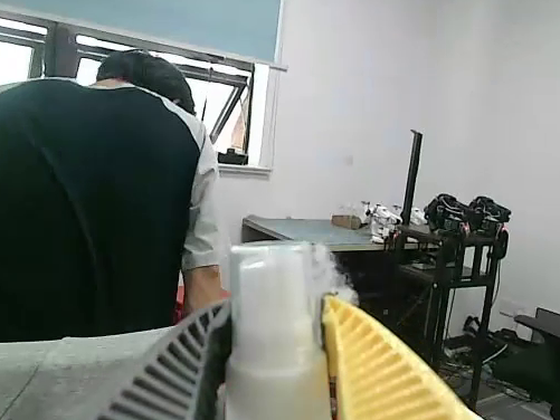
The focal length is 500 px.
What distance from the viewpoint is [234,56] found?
235.5 cm

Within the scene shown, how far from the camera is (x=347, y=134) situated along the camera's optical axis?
9.580 feet

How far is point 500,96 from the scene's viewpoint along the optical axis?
2.868 m

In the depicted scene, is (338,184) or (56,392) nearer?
(56,392)

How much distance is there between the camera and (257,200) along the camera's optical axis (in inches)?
106.61

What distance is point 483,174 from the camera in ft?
9.641

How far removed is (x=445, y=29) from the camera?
3144 mm

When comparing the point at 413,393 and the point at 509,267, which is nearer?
the point at 413,393

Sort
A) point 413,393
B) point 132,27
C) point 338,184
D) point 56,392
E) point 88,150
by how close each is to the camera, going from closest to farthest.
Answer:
point 413,393, point 56,392, point 88,150, point 132,27, point 338,184

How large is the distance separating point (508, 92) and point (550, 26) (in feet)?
1.278

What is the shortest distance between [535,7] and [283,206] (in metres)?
1.751

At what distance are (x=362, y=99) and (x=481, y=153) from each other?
0.774 m

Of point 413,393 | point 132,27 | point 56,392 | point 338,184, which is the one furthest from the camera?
point 338,184

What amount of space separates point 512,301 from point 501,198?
572mm

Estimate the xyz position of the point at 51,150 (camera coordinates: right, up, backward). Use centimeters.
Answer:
(-30.8, 8.1, -69.3)

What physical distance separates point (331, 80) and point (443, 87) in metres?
0.841

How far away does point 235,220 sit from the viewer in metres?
2.661

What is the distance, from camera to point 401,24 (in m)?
2.985

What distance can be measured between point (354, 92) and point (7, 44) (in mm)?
1744

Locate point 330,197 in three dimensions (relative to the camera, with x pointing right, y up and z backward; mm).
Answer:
(294, 75, -2934)

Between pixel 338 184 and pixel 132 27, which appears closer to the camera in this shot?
pixel 132 27

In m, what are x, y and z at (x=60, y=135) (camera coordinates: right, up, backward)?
(-0.299, 0.102, -0.699)

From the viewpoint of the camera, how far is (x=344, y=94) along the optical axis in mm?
2865
